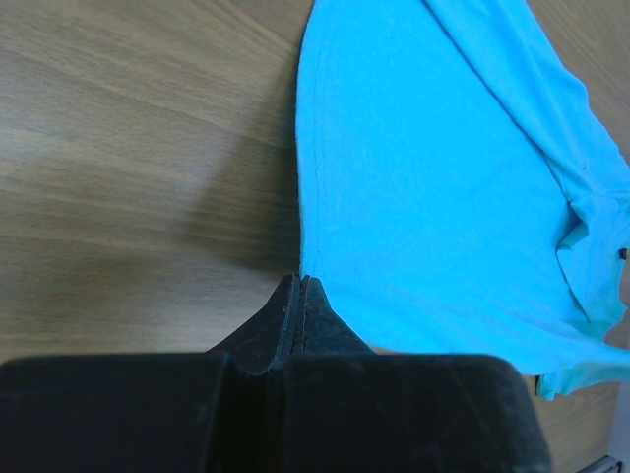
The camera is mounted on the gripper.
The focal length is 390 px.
| range to the spot at (x=296, y=198) | 23 centimeters |
| viewer distance to the spot at (x=94, y=111) | 16 centimeters |
| more remote of the spot at (x=157, y=148) and the spot at (x=281, y=236) | the spot at (x=281, y=236) |
| closest to lens, the spot at (x=489, y=273) or the spot at (x=308, y=64) | the spot at (x=308, y=64) |
| direct distance the spot at (x=281, y=236)–the spot at (x=23, y=315) | 12 centimeters |
